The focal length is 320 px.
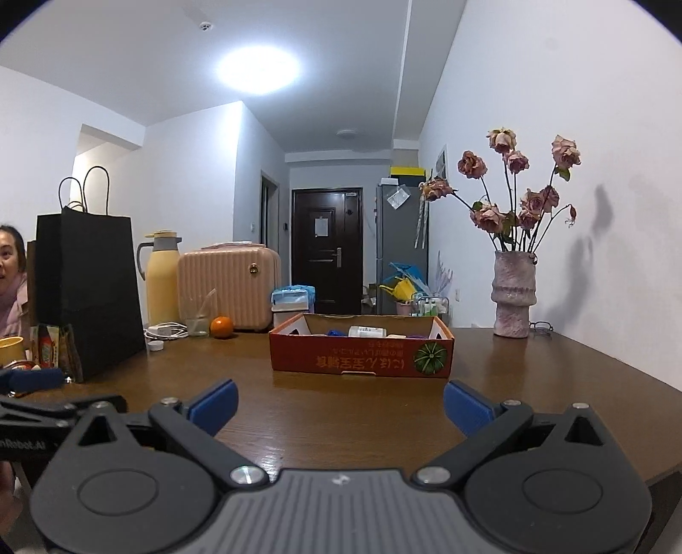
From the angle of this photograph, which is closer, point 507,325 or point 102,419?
point 102,419

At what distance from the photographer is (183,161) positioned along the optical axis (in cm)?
290.4

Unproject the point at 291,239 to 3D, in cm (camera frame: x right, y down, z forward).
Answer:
(-85.4, -113.3, 517.8)

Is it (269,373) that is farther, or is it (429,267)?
(429,267)

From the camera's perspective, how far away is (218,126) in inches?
111.81

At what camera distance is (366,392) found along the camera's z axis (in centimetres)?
47.7

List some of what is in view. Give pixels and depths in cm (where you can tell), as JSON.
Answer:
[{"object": "red cardboard box", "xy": [361, 356], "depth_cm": 53.9}, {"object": "yellow thermos", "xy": [161, 279], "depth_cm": 85.9}, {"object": "glass", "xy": [197, 318]}, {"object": "white bottle", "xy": [368, 331]}, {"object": "black paper bag", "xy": [88, 294], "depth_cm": 46.5}, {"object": "pink case", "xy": [230, 290], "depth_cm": 85.0}]

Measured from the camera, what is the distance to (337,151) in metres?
4.64

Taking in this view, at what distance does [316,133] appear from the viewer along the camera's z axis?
154.24 inches

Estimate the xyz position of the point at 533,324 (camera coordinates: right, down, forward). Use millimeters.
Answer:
(706, 64, 1027)

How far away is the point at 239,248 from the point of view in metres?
0.85

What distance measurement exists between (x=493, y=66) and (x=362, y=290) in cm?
424.3

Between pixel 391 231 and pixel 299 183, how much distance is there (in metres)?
2.47

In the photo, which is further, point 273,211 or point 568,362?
point 273,211

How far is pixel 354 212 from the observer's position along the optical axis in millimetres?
5040

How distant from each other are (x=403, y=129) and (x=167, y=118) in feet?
9.48

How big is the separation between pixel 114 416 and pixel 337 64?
307.3cm

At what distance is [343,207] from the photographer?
16.543ft
